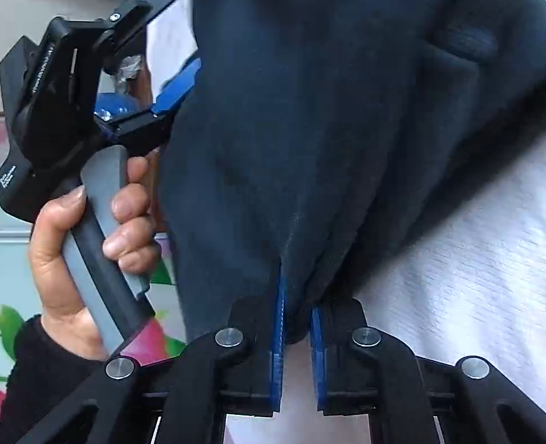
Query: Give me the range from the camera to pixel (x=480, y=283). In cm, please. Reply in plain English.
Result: The depth of pixel (x=480, y=283) is 10.2 cm.
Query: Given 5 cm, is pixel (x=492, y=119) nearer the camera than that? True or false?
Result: False
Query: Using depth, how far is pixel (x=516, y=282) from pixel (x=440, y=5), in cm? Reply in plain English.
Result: Pixel (x=516, y=282) and pixel (x=440, y=5) are 8.3 cm apart.
